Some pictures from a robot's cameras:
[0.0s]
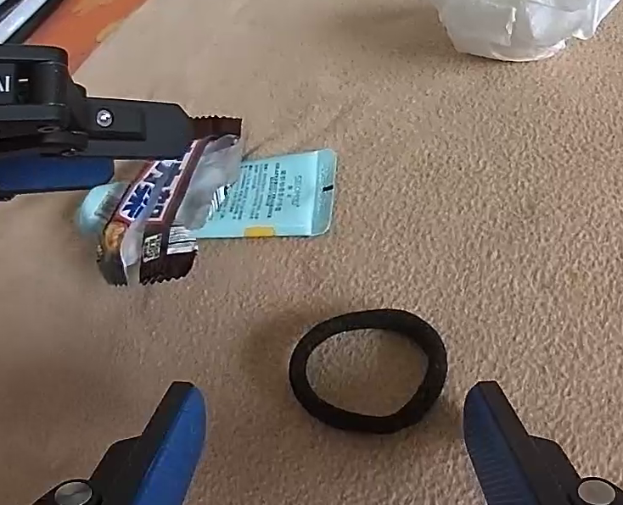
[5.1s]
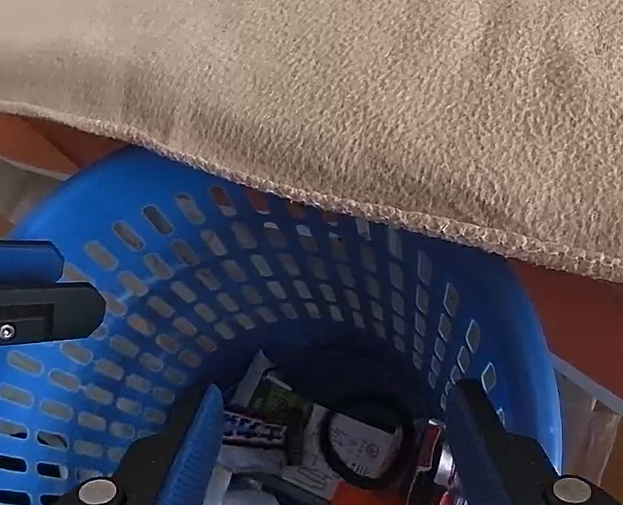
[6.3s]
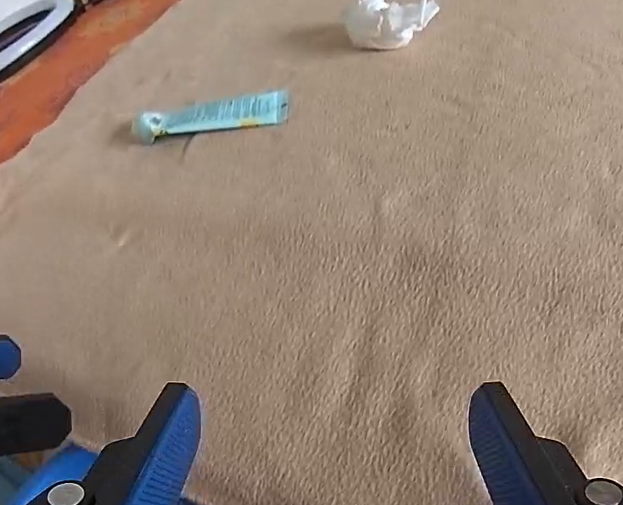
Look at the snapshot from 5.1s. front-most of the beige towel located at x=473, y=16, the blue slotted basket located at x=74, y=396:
The beige towel
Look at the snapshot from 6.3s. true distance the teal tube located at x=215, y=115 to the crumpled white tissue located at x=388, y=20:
134 mm
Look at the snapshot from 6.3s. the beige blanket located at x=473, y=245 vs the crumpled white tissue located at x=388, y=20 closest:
The beige blanket
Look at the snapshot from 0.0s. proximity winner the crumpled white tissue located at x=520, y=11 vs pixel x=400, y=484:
Pixel x=400, y=484
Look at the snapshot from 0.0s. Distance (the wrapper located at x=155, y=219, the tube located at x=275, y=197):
42 mm
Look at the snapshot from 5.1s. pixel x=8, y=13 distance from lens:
202 mm
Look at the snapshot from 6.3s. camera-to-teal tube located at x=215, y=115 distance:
331 mm
